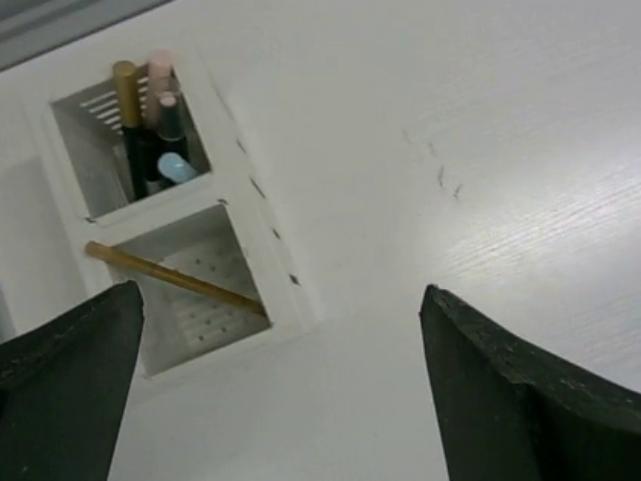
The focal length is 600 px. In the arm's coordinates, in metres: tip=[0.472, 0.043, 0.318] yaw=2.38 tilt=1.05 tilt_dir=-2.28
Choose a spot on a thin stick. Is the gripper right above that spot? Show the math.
Thin stick: pixel (96, 250)
Spot straight below the gripper: (339, 318)
Offset right in the picture ≈ -0.123 m
Offset up in the picture ≈ 0.035 m
Picture right, in the arm's axes = (cos(yaw), sin(yaw)) = (cos(2.38), sin(2.38)) = (-0.724, 0.690)
Picture up, in the arm's axes = (-sin(yaw), cos(yaw)) = (-0.690, -0.724)
Move = offset right · picture right + offset up · picture up = -0.123 · (-0.724, 0.690) + 0.035 · (-0.690, -0.724) = (0.065, -0.110) m
New position = tip + move = (0.472, 0.043) + (0.065, -0.110) = (0.537, -0.067) m
Distance to move = √(0.065² + (-0.110)²) = 0.128 m
Lined up (within 0.02 m)? 0.128 ≥ 0.02, so no
